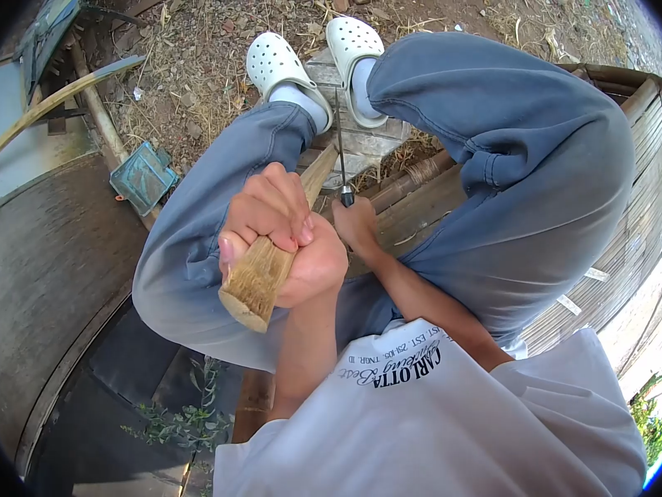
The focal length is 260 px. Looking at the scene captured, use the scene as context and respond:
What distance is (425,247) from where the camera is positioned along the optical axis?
1.048 feet

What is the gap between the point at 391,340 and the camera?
11.90 inches

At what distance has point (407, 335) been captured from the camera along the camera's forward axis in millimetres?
289

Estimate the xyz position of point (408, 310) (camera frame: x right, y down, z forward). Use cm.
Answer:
(10.3, 8.2, 32.2)

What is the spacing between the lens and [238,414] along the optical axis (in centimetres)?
41.5

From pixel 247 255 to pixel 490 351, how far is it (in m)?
0.27

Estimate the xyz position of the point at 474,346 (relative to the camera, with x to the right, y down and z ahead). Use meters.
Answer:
(0.162, 0.113, 0.240)

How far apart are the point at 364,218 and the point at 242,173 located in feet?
0.66

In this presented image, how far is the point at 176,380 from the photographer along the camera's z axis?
31.86 inches

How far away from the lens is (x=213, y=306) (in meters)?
0.28

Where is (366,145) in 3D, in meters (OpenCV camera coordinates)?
(0.078, -0.228, 0.530)

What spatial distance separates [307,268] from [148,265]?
233 millimetres

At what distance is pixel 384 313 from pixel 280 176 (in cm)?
29.1

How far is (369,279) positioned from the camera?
0.39 metres

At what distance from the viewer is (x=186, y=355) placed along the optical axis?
2.995ft

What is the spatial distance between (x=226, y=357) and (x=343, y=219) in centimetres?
27.8

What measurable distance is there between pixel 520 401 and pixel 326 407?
0.19m

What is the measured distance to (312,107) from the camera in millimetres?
449
